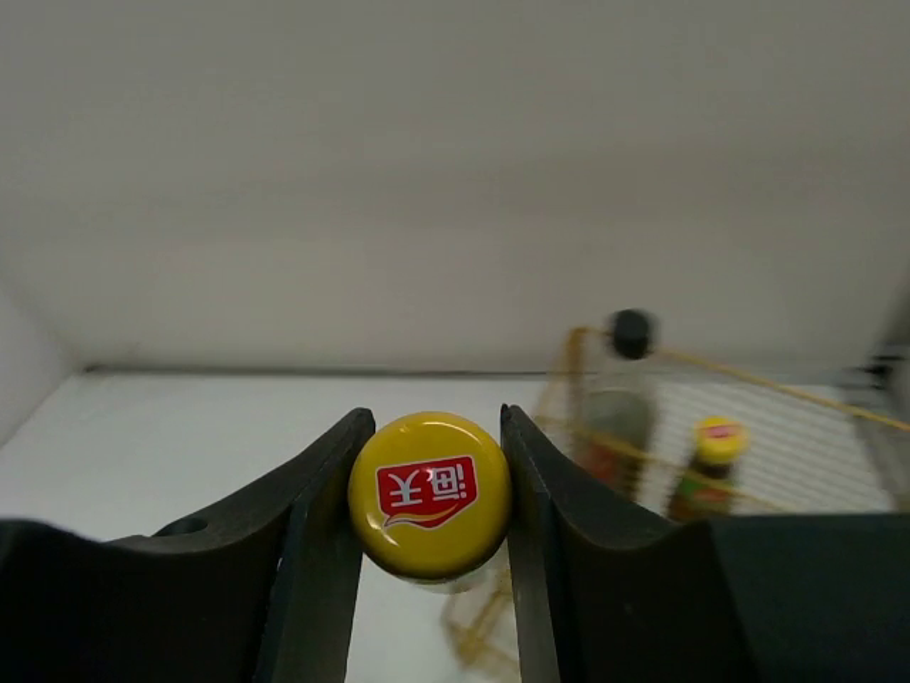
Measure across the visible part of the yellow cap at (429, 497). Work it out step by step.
Real size ≈ 3.3 cm
Edges: (429, 413), (429, 579)
Size in the image = 579 - 413 = 166 px
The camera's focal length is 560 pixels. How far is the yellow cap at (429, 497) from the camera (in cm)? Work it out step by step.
Depth = focal length × real size / size in the image = 560 × 3.3 / 166 = 11.1 cm
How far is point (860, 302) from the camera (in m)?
0.646
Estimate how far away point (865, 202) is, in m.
0.568
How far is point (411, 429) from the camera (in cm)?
11.8
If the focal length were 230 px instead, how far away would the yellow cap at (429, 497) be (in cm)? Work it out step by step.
Depth = focal length × real size / size in the image = 230 × 3.3 / 166 = 4.6 cm
